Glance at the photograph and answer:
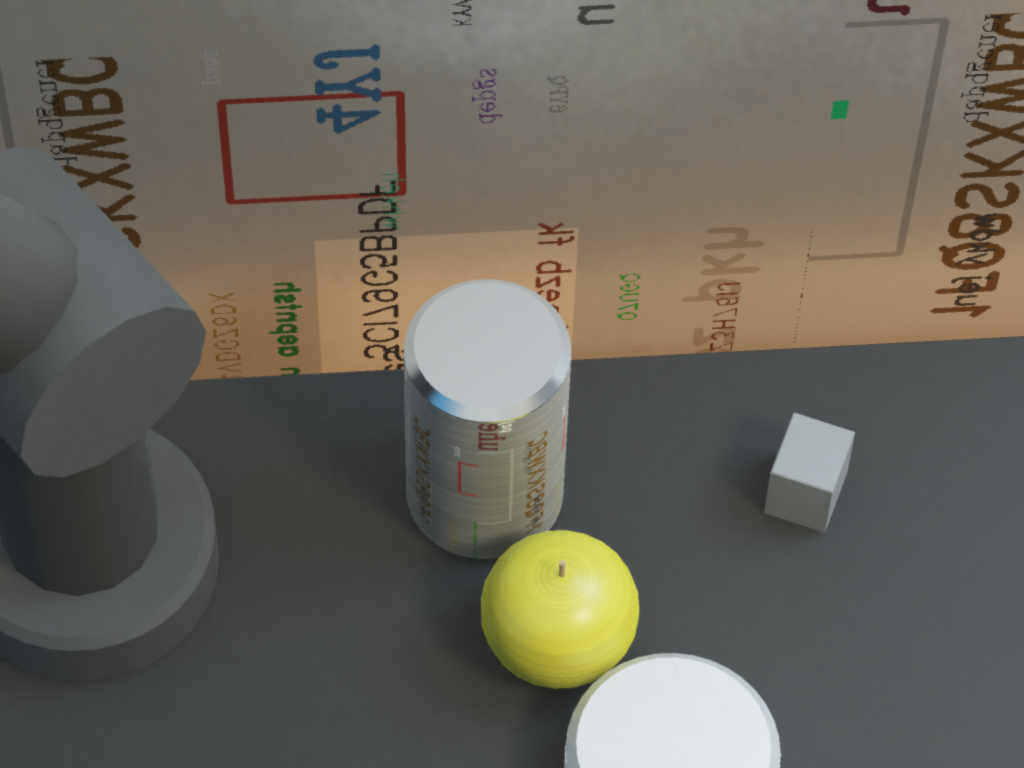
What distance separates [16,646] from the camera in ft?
4.769

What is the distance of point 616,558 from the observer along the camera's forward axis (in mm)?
1452

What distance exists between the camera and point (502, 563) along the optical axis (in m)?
1.449

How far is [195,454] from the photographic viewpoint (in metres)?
1.528

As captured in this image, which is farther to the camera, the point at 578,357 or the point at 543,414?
the point at 578,357

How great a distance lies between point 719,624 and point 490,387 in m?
0.161

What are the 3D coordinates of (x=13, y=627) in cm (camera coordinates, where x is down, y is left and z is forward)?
(9.8, 20.0, 144.6)

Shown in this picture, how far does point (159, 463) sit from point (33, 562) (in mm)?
77

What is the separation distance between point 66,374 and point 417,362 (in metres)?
0.180

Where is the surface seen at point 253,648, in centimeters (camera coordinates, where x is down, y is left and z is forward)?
(10.9, 10.6, 148.1)

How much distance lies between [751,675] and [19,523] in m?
0.306

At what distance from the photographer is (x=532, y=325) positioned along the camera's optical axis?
1.420 m

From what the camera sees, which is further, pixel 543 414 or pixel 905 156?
pixel 905 156

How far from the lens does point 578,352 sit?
64.31 inches

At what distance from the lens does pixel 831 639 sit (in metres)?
1.487

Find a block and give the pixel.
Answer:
(809, 472)

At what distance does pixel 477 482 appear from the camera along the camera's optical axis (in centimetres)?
144.3

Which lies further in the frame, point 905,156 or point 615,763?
point 905,156
